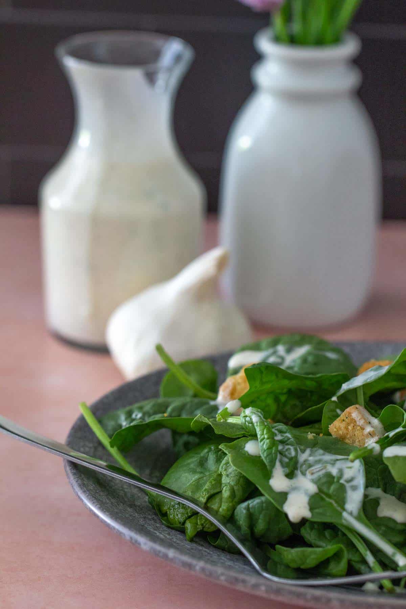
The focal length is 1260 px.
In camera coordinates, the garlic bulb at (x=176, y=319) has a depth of 524 millimeters.
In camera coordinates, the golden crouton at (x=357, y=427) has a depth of 385 millimeters.
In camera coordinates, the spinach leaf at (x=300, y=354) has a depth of 439 millimeters.
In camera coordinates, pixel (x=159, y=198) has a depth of 537 millimeters.
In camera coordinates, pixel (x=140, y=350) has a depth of 516 millimeters.
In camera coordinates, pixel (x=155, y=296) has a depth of 530 millimeters.
